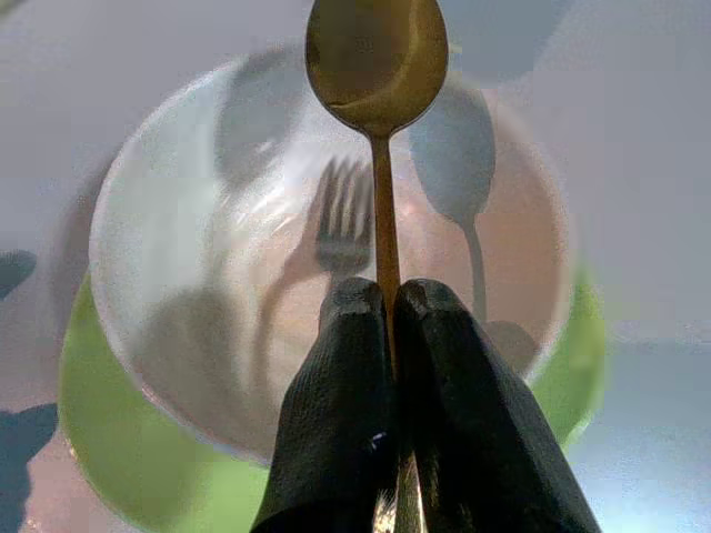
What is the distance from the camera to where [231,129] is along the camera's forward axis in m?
0.169

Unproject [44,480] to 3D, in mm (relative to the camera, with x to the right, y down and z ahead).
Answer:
(-117, 83, 172)

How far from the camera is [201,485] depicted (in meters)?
0.162

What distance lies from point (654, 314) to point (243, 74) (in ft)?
0.642

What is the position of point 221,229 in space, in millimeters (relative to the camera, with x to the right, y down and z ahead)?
(-52, -12, 175)

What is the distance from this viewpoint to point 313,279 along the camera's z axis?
18.4cm

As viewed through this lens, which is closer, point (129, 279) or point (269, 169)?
point (129, 279)

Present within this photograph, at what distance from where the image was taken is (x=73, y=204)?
0.714ft

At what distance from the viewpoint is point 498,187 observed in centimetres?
15.5

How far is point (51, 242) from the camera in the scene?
8.26 inches

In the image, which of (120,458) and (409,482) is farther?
(120,458)

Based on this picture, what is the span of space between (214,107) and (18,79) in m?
0.162

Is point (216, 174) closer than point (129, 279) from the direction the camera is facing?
No

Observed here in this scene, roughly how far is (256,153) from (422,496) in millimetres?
142

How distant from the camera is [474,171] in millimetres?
161

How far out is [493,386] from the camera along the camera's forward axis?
0.063 metres

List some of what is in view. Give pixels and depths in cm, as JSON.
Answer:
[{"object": "gold spoon", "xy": [378, 61], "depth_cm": 13.4}]

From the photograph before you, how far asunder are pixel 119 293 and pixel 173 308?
0.073ft
